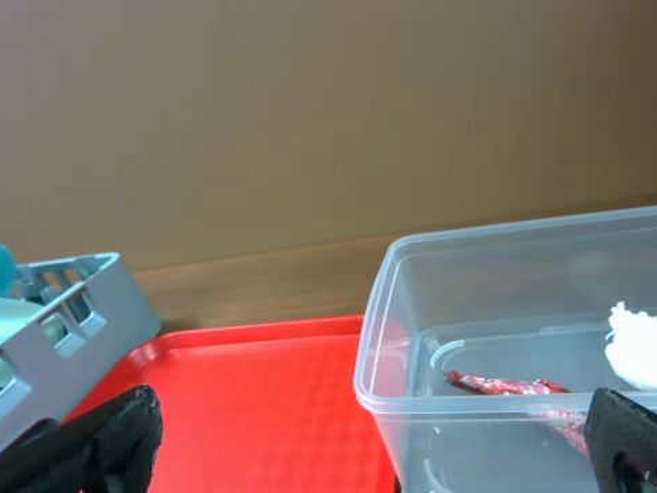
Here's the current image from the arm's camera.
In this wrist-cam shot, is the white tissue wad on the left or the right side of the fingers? right
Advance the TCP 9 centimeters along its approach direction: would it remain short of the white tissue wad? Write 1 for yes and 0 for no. 1
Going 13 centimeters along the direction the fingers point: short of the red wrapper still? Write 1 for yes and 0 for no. 0
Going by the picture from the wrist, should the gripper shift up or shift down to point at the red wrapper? down
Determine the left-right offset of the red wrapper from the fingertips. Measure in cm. right by 8.5 centimeters
